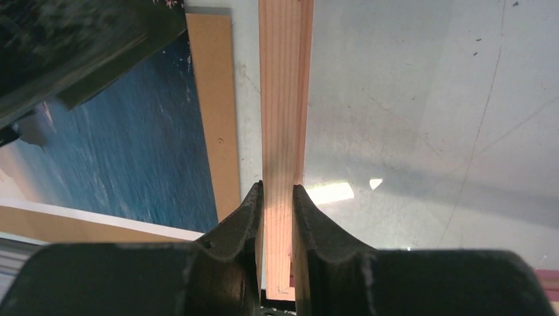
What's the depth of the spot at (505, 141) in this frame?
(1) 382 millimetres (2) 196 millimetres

(2) 196 millimetres

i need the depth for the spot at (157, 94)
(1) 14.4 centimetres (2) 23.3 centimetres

(2) 23.3 centimetres

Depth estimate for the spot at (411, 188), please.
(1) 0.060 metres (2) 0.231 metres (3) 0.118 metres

(2) 0.231 metres

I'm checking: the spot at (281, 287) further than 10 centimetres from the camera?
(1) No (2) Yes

(2) Yes

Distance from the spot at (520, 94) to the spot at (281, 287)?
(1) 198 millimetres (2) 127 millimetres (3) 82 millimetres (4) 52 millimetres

(1) 198 millimetres

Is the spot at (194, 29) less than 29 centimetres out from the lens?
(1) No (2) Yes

(2) Yes

